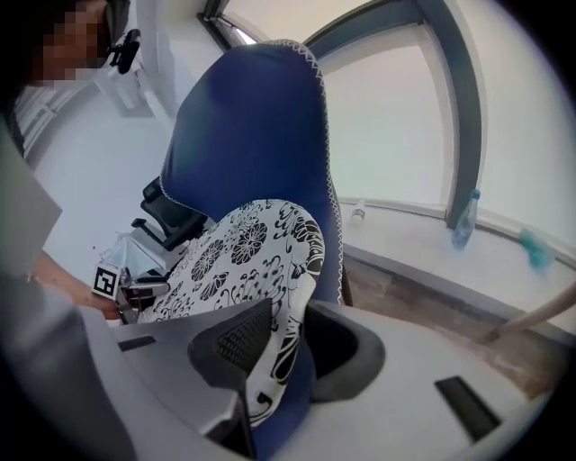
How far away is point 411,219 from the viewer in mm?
473

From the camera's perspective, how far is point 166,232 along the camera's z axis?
40.28 inches

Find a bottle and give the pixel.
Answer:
(462, 221)
